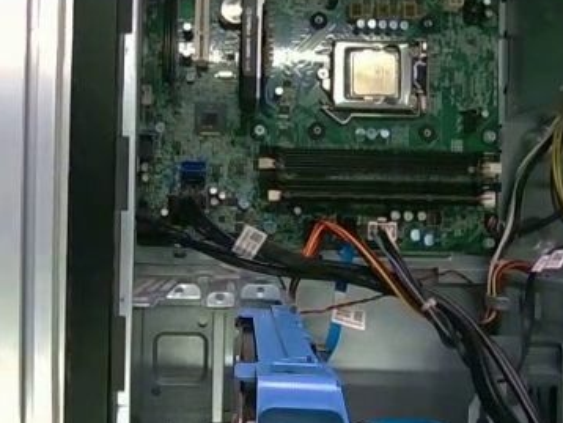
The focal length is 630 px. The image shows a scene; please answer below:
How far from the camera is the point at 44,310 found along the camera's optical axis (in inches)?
16.67

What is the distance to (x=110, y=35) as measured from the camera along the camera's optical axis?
258mm

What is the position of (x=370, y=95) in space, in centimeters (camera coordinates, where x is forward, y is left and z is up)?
(42.4, -5.9, 7.8)

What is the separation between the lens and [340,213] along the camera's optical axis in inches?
16.39

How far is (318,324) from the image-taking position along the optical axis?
378 mm

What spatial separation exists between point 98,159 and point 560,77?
0.27m

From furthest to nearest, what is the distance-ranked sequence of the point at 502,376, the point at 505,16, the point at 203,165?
the point at 505,16
the point at 203,165
the point at 502,376

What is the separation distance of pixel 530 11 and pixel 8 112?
14.11 inches

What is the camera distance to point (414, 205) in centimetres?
42.3

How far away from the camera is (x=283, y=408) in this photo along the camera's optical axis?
120 mm

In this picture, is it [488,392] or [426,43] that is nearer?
[488,392]

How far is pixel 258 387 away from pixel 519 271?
1.022 ft

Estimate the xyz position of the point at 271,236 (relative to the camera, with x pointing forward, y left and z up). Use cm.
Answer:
(41.6, 0.7, -1.7)

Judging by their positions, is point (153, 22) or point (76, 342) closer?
point (76, 342)

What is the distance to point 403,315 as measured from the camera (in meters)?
0.45

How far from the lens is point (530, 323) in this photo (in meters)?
0.36

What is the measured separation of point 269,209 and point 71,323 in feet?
0.61

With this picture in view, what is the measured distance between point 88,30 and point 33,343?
25.3 cm

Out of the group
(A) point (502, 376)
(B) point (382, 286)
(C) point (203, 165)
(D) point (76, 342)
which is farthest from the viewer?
(C) point (203, 165)

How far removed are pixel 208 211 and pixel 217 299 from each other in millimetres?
144

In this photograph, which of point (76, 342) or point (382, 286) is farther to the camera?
point (382, 286)

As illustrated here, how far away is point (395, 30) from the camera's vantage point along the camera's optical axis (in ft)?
1.41

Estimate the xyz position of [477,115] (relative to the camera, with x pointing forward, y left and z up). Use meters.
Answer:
(0.432, -0.133, 0.065)
